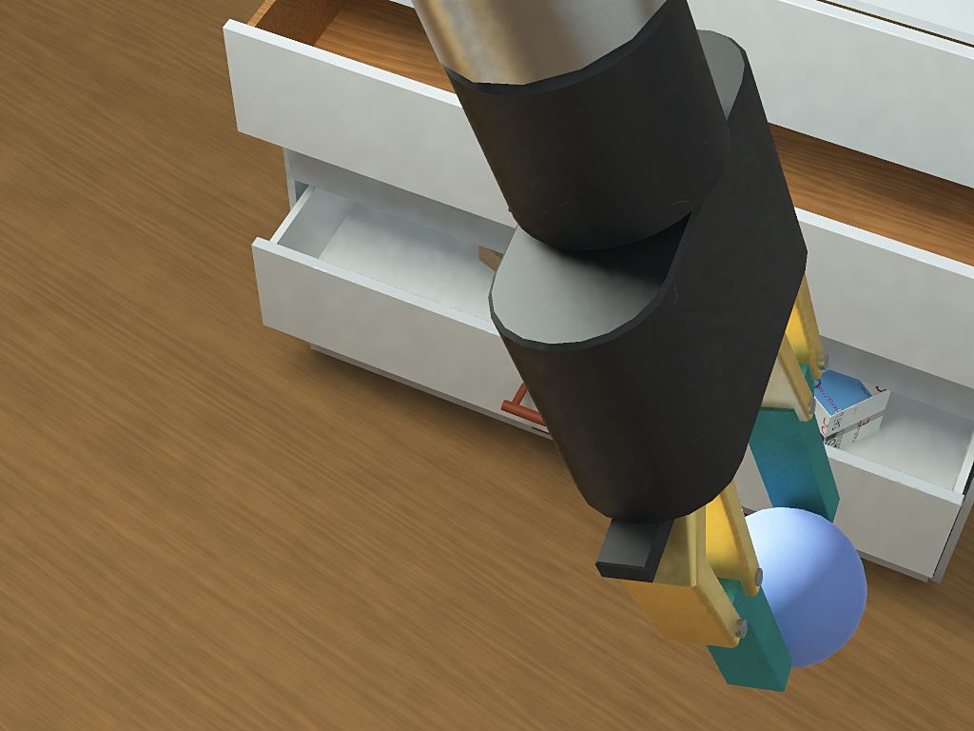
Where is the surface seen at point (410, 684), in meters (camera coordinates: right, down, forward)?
(-0.076, 0.318, 1.784)

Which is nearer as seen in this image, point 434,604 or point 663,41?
point 663,41

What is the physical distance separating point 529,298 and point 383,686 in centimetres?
145.6

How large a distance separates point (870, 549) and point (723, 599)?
51.77 inches

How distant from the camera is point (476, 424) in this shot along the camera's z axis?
6.480 feet

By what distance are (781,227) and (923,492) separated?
1233 mm

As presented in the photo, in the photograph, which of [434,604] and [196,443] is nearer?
[434,604]

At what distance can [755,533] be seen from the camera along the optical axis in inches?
19.04

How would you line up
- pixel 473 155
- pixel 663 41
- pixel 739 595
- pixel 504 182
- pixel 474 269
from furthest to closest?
pixel 474 269
pixel 473 155
pixel 739 595
pixel 504 182
pixel 663 41

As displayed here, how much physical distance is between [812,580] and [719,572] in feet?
0.147

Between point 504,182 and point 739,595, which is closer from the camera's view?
point 504,182

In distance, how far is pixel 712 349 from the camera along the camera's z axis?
1.251 ft

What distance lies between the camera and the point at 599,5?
32.6cm

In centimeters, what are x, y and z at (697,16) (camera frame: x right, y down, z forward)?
(16.6, -27.4, 141.0)

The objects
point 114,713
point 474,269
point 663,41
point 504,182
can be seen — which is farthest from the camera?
point 474,269

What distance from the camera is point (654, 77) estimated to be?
0.342 meters

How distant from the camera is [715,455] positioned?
39.0 cm

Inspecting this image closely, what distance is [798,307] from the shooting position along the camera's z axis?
464mm

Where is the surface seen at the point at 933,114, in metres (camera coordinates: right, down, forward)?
(0.344, -0.193, 1.381)

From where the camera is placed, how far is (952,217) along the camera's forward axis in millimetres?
1586

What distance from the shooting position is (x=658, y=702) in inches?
69.85

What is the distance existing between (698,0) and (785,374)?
3.243ft

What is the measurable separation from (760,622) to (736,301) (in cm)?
10.2
